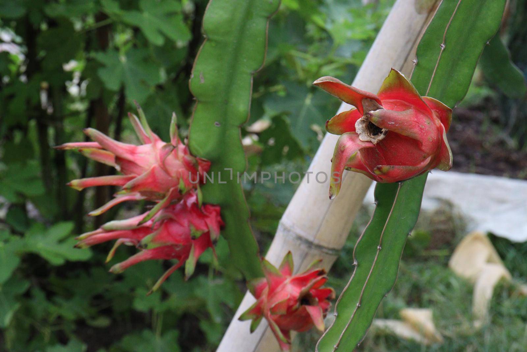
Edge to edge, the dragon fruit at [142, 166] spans 101 mm.
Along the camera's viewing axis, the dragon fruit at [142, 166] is 639 mm out.
